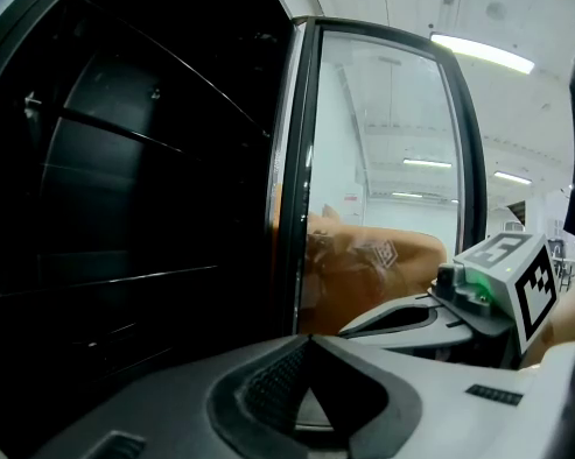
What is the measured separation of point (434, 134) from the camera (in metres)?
2.42

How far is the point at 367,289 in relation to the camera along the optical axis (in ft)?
0.96

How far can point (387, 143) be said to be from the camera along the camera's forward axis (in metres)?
3.12

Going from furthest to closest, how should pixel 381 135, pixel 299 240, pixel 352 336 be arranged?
pixel 381 135 > pixel 299 240 > pixel 352 336

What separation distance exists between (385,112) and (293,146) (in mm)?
3326

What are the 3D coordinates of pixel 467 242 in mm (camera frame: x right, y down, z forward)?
(331, 15, 232)

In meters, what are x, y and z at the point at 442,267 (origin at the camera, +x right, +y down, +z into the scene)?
(0.143, 0.032, 0.125)

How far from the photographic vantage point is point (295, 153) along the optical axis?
0.27m

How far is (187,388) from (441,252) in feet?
1.31

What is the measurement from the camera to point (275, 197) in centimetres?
31.5

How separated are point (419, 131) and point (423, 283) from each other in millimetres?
3681

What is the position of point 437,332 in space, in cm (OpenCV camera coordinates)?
(10.5, 7.1, 8.5)

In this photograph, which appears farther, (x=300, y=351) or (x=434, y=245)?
(x=434, y=245)

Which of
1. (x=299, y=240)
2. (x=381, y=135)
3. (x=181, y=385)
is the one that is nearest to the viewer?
(x=181, y=385)

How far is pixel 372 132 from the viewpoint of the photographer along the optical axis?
293.7 cm

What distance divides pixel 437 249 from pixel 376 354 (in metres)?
0.32

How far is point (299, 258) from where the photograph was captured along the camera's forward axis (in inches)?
10.77

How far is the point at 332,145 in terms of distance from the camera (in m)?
1.86

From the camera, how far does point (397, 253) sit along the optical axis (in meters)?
0.29

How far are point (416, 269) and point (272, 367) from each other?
0.33 metres

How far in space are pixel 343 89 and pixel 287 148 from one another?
2.80 m

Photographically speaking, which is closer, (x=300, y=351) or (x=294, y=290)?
(x=300, y=351)
